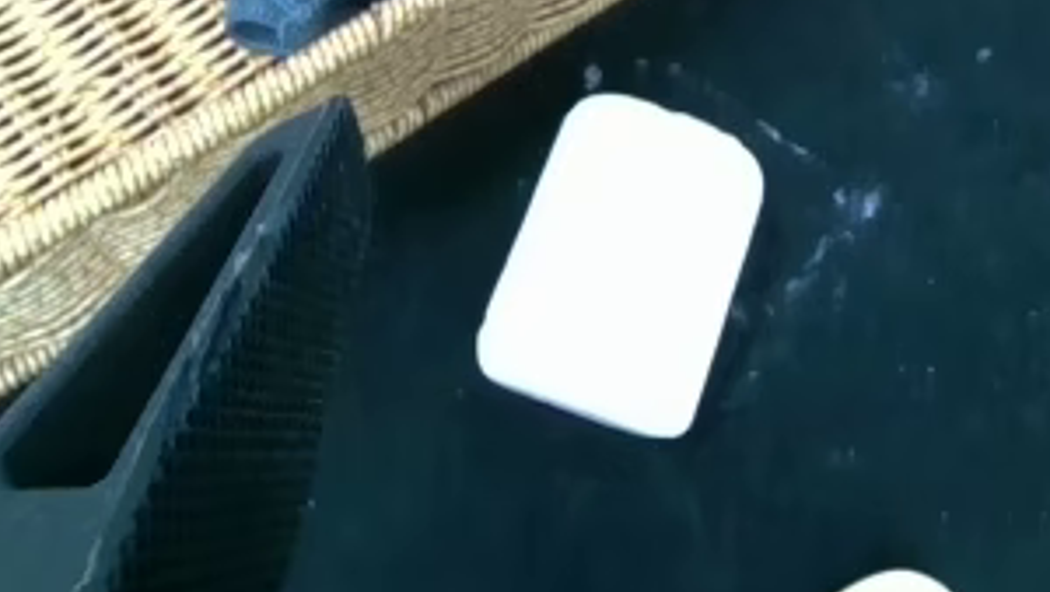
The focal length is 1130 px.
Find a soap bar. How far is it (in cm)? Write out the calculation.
Location: (610, 306)
Opposite edges: (575, 410), (674, 114)
Size in pixels = √((674 − 575)² + (410 − 114)²) = 312 px
True size ≈ 8.4 cm
Distance = focal length × true size ÷ size in pixels = 1130 × 8.4 ÷ 312 = 30.4 cm
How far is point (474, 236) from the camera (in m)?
0.319
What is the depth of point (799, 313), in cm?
32.4
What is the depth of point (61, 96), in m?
0.309
